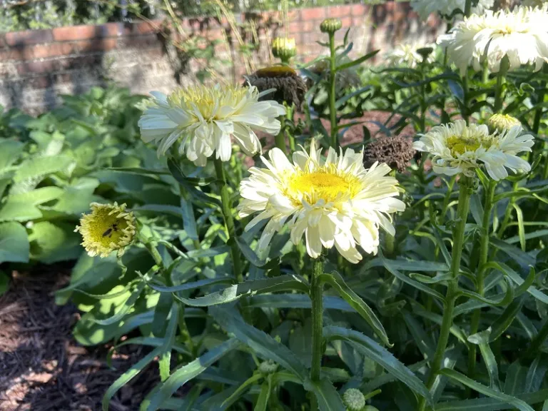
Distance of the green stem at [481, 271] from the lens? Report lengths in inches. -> Its depth is about 19.4 in.
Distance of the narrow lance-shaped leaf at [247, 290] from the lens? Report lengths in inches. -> Its depth is about 17.0 in.
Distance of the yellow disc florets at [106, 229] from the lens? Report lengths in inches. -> Its depth is about 20.0 in.
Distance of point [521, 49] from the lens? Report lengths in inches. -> Its depth is about 22.4 in.
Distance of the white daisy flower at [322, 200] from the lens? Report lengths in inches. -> Its depth is about 15.2 in.
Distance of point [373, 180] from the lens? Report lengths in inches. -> Its depth is about 16.3 in.
